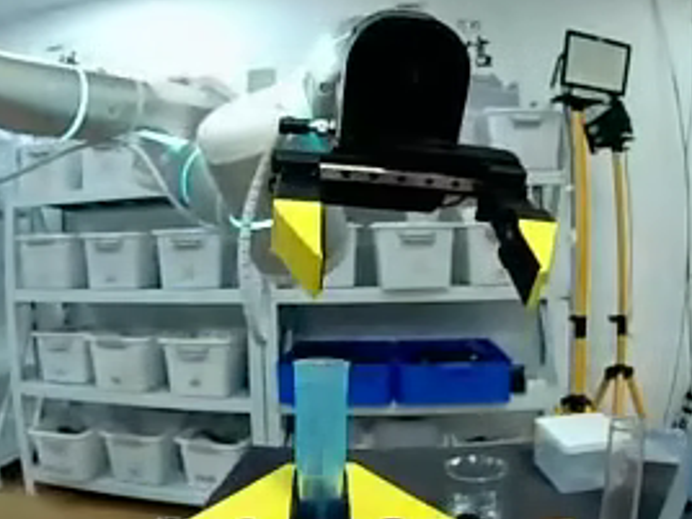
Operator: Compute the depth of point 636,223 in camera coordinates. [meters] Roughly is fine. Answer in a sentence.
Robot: Its depth is about 2.4 metres.
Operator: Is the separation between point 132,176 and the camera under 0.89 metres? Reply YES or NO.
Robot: NO
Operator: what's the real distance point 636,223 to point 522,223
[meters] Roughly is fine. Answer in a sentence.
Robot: They're about 2.5 metres apart.
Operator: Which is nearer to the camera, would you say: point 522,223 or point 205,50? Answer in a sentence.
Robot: Point 522,223 is closest.
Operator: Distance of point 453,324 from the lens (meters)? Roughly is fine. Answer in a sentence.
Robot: Point 453,324 sits about 2.5 metres away.
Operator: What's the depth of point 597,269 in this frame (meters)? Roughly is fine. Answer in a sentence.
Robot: The camera is 2.3 metres from point 597,269.
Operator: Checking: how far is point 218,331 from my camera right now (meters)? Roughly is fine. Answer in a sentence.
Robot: It's about 2.1 metres away.
